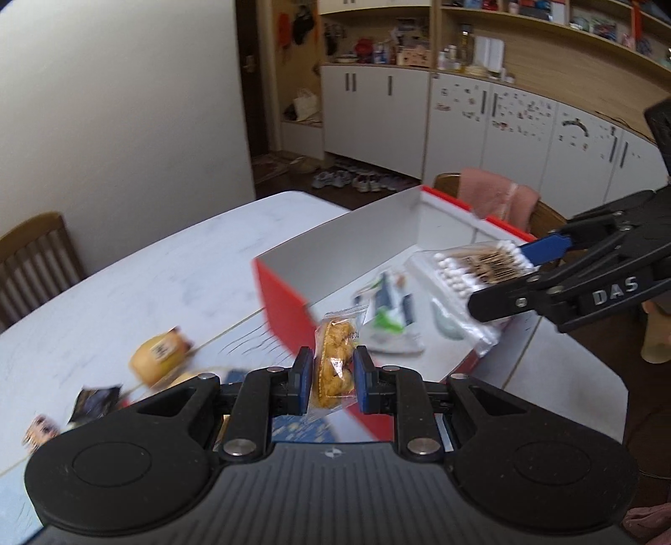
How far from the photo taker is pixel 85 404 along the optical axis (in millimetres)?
243

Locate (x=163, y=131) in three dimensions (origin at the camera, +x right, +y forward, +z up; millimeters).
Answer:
(-619, 939, 539)

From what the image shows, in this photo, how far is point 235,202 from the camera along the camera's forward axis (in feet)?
4.379

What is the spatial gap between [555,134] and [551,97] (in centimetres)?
20.3

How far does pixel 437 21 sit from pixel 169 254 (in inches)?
75.98

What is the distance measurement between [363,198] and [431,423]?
87.09 inches

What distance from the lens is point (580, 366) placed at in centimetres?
29.4

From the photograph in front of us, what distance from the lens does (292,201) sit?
61.1cm

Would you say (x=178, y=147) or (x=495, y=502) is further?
(x=178, y=147)

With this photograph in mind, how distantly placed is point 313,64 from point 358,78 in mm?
601

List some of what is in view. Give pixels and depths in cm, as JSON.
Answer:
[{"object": "red box", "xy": [285, 302], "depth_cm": 28.3}]

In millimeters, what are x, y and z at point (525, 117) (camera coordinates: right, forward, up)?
(1033, 1283, 866)

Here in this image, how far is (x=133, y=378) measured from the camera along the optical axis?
0.300 m

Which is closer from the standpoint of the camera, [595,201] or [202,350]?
[202,350]

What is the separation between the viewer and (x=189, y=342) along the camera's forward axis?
33.5cm

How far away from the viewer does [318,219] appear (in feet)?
1.812

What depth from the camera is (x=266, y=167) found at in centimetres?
269.0

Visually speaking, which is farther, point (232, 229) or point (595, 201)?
point (595, 201)
